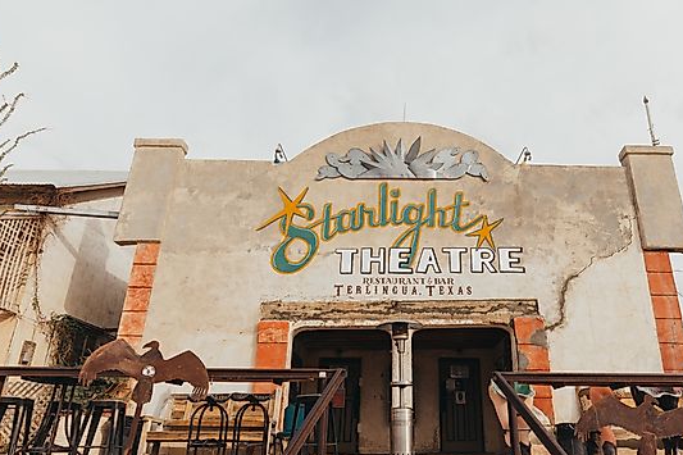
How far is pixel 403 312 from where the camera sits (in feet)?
26.7

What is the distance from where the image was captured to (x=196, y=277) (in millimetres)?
8677

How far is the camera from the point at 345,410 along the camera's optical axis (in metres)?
11.1

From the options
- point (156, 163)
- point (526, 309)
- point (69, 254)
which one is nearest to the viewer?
point (526, 309)

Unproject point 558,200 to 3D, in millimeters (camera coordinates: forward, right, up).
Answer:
(8788, 3682, 455)

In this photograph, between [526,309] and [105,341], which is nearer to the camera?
[526,309]

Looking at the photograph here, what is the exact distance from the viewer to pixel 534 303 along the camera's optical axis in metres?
7.96

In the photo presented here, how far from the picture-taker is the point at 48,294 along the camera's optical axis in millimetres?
10916

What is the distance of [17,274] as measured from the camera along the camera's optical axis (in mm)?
10568

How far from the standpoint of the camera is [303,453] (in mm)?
5446

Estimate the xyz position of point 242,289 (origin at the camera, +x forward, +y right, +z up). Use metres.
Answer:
(8.55, -1.51, -0.98)

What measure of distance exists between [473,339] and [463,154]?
370 cm

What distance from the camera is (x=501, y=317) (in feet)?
26.1

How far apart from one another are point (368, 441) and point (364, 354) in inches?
71.0

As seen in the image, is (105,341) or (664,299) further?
(105,341)

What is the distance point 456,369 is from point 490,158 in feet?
15.1

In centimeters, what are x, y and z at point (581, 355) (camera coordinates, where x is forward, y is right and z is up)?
(753, 358, -191)

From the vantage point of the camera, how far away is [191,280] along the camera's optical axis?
8666 mm

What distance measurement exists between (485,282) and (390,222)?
73.1 inches

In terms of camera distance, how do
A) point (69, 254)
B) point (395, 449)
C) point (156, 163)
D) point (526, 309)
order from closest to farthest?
point (395, 449), point (526, 309), point (156, 163), point (69, 254)

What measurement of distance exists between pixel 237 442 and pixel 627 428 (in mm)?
3486

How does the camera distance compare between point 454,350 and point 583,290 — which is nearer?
point 583,290

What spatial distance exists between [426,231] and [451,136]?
195 centimetres
